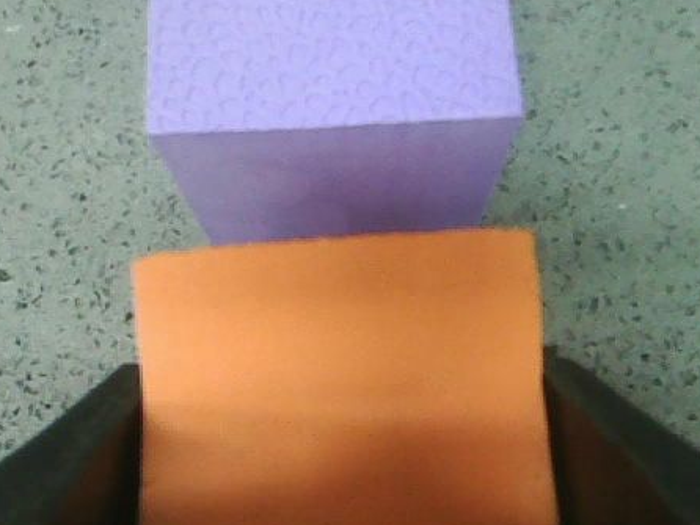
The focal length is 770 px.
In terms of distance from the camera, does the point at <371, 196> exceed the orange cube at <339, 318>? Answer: Yes
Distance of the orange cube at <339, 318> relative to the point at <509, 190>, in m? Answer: 0.09 metres
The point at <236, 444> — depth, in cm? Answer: 10 centimetres
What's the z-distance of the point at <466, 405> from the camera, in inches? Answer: 4 inches
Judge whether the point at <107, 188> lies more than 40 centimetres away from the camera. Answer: No
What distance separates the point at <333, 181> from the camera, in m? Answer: 0.14 metres
